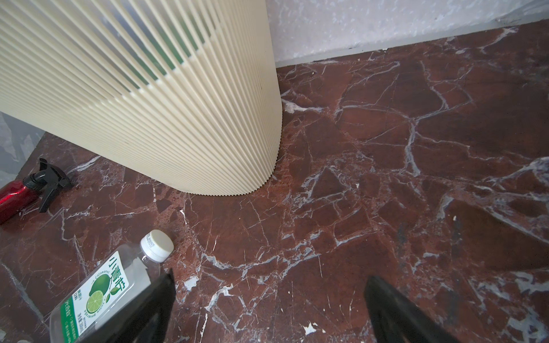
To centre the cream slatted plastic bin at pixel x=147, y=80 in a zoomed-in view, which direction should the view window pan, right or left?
Left.
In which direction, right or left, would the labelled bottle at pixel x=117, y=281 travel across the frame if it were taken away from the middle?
Left.
